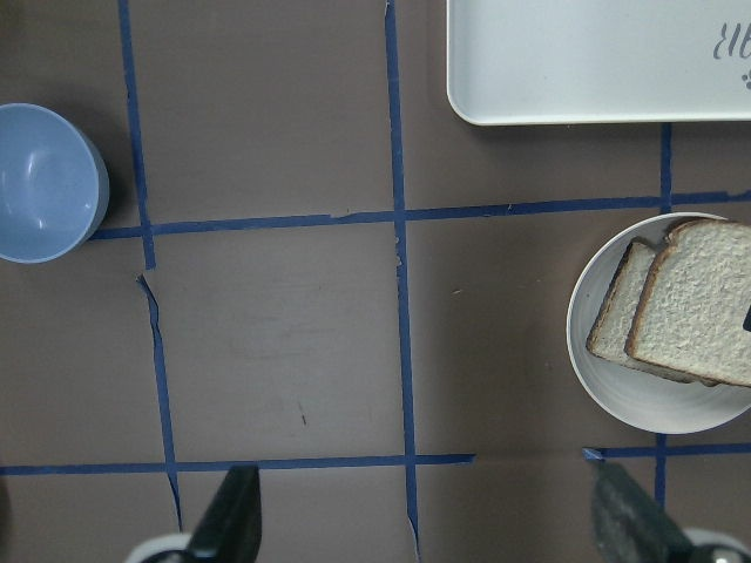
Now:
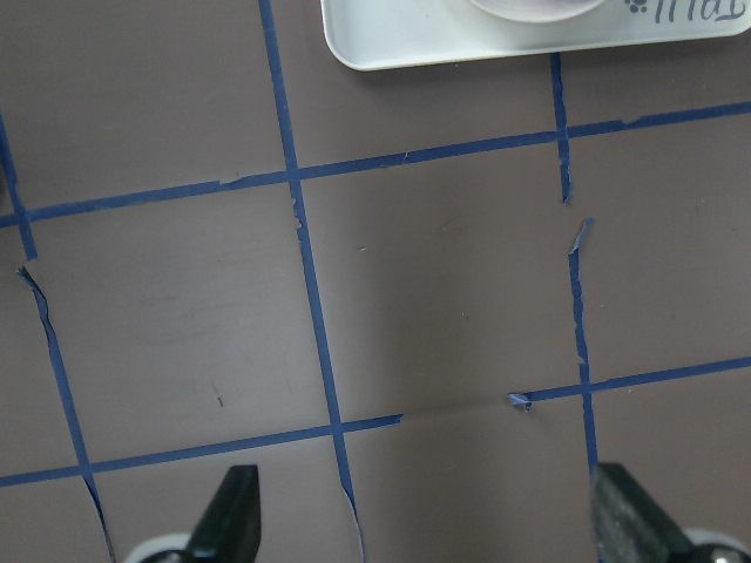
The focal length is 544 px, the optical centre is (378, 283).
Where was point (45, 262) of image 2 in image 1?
[162, 272]
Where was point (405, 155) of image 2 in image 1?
[508, 207]
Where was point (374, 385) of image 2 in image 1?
[452, 422]
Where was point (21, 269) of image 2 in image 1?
[140, 277]
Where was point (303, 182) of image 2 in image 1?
[408, 223]
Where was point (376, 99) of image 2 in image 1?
[486, 151]
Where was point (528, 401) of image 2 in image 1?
[602, 457]
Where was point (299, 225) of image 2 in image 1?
[399, 263]
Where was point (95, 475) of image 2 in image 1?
[179, 474]
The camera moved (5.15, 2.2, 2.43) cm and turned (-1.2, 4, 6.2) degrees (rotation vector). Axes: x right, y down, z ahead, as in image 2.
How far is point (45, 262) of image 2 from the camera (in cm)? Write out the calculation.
Same point in image 1: (162, 272)
Lens distortion: small
With the camera's turn undone = (162, 272) rotated by (1.2, -4, -6.2) degrees = (116, 286)
Parallax in x = 116 - 45 = 71 px
Pixels from centre = 116 - 378 = -262 px
Depth = (focal length * move right - pixels from centre * move ahead) / parallax = (544 * 5.15 - (-262) * 2.43) / 71 = (2801.6 - (-636.66)) / 71 = 3438.26 / 71 = 48.4 cm
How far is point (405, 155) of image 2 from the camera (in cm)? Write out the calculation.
Same point in image 1: (508, 207)
Lens distortion: small
With the camera's turn undone = (508, 207) rotated by (1.2, -4, -6.2) degrees = (459, 185)
Parallax in x = 459 - 405 = 54 px
Pixels from centre = 459 - 378 = 81 px
Depth = (focal length * move right - pixels from centre * move ahead) / parallax = (544 * 5.15 - 81 * 2.43) / 54 = (2801.6 - 196.83) / 54 = 2604.77 / 54 = 48.2 cm
